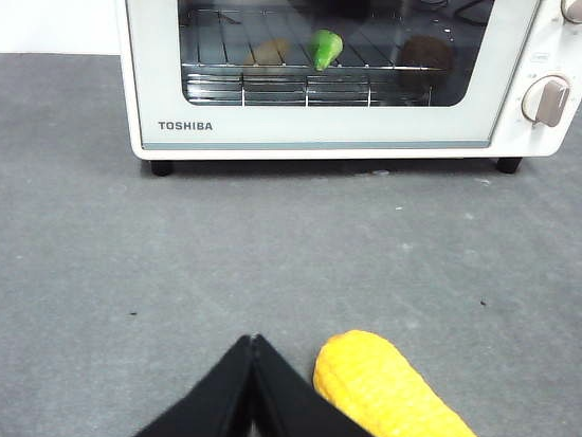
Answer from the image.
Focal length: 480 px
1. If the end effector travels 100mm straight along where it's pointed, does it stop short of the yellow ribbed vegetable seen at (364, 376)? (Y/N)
N
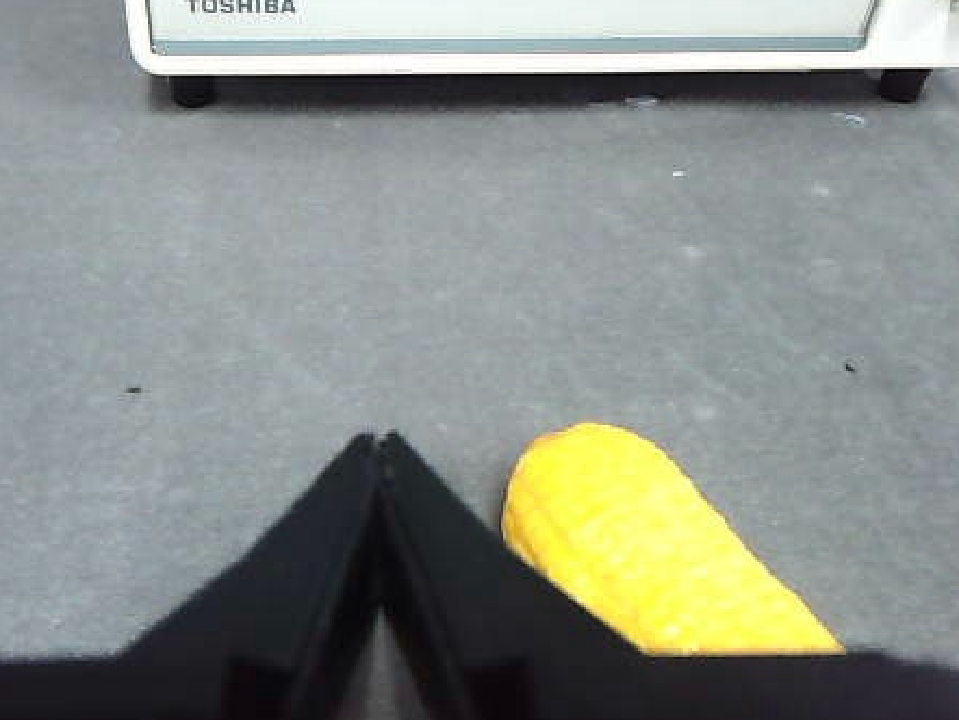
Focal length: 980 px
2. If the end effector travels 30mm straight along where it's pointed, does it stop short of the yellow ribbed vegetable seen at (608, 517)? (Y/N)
Y
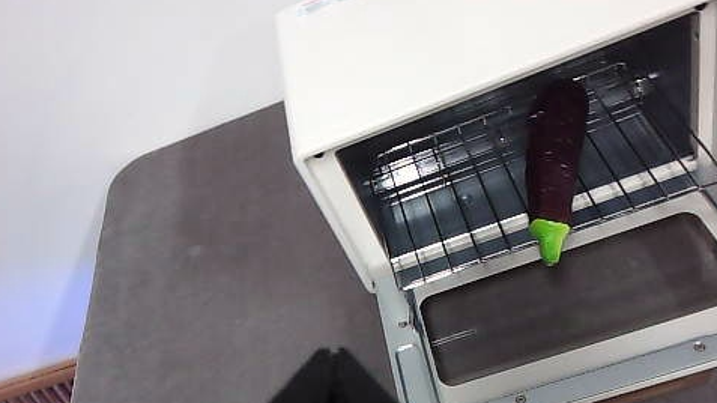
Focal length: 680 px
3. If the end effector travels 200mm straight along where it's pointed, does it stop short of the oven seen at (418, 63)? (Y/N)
Y
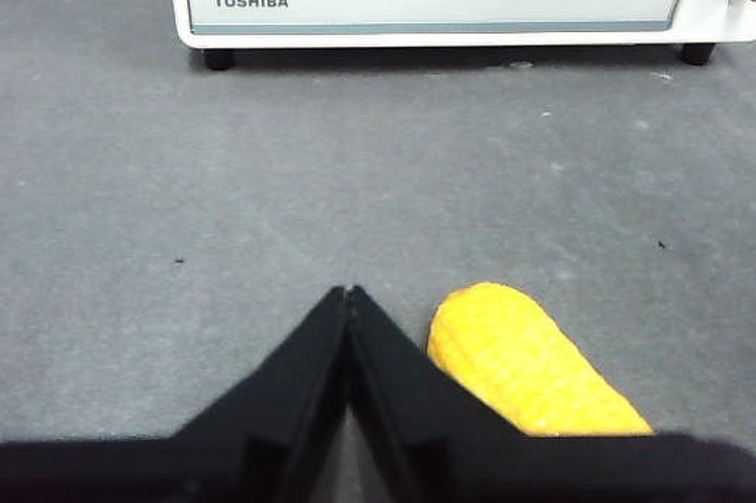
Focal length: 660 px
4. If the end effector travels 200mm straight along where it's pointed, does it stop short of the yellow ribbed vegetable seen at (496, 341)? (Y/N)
N
